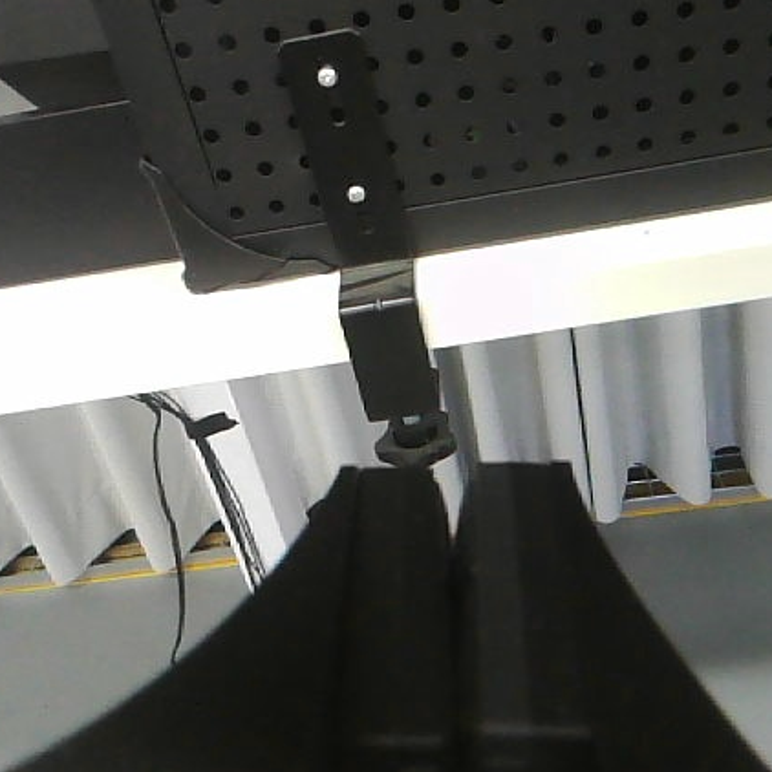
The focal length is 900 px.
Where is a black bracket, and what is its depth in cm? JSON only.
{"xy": [324, 66], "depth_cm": 32.0}
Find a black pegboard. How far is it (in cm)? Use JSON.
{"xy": [566, 39], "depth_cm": 31.9}
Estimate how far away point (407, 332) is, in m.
0.35
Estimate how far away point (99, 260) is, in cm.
40.1
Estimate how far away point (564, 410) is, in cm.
126.8
